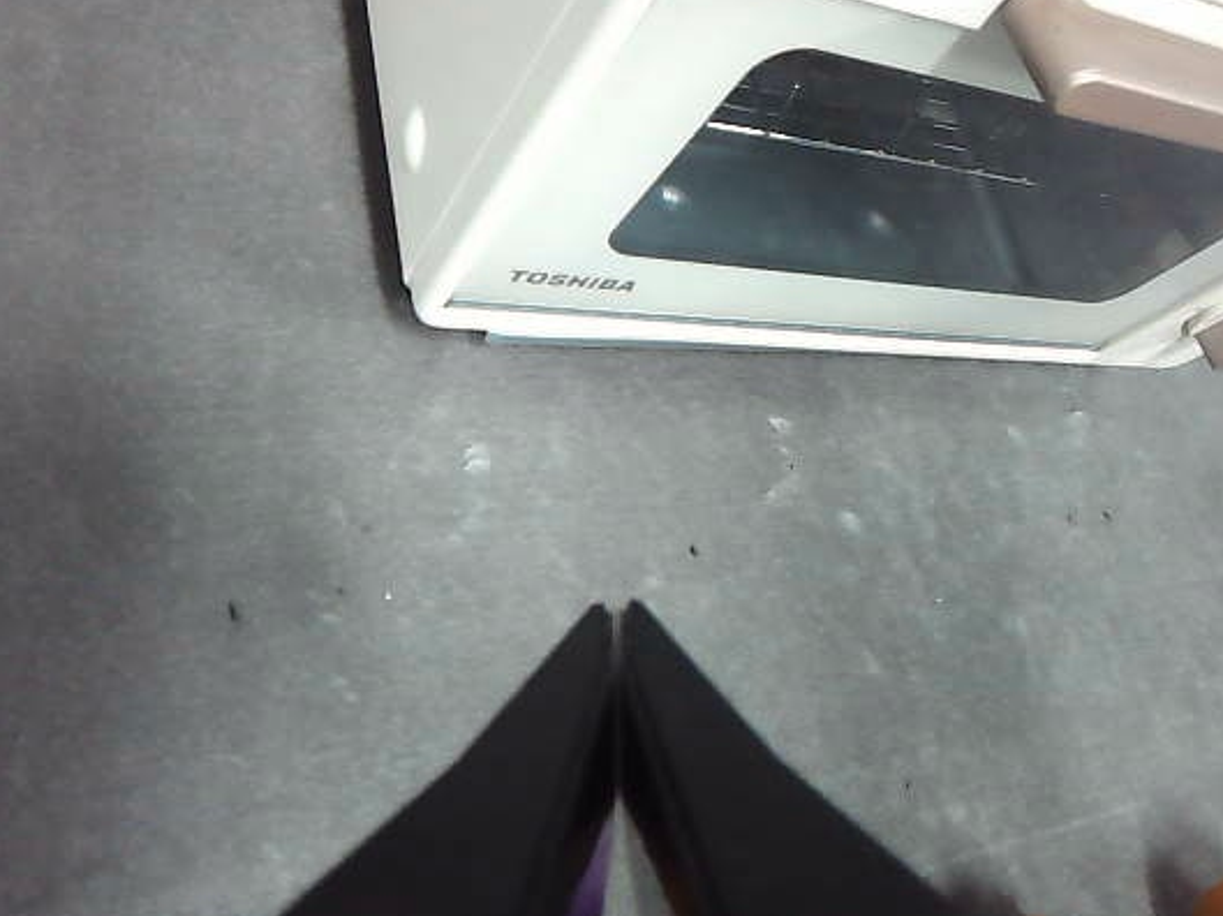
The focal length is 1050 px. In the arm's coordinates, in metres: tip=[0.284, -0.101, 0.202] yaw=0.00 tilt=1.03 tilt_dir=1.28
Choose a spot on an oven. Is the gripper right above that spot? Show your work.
Oven: pixel (553, 75)
Spot straight below the gripper: (307, 887)
Gap right in the picture ≈ 0.001 m
Gap up in the picture ≈ 0.143 m
Picture right, in the arm's axes = (cos(yaw), sin(yaw)) = (cos(0.00), sin(0.00)) = (1.000, 0.000)
Picture up, in the arm's axes = (-sin(yaw), cos(yaw)) = (0.000, 1.000)
Move = gap right × picture right + gap up × picture up = 0.001 × (1.000, 0.000) + 0.143 × (0.000, 1.000) = (0.001, 0.143) m
Goal = tip + move = (0.284, -0.101) + (0.001, 0.143) = (0.285, 0.042) m
Distance to move = √(0.001² + 0.143²) = 0.143 m
Lined up (within 0.02 m)? 0.143 ≥ 0.02, so no
